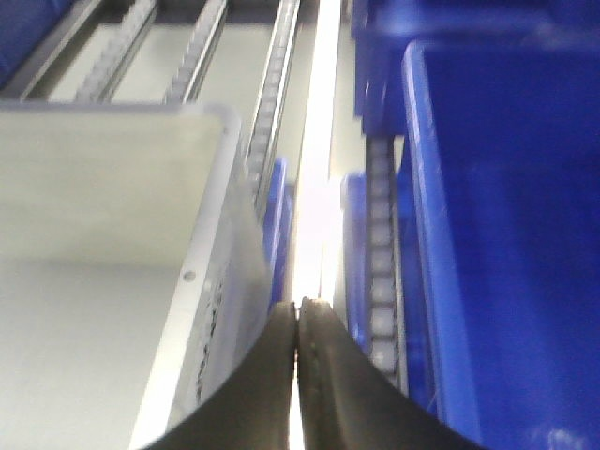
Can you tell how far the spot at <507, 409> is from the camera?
Roughly 40.3 centimeters.

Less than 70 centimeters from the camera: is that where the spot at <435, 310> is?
Yes.

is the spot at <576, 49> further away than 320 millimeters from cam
Yes.

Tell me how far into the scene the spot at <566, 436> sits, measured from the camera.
Roughly 38.7 centimeters.

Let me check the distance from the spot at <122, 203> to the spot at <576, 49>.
Roughly 46.2 centimeters.

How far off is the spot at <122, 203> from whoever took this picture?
Roughly 41.5 centimeters.

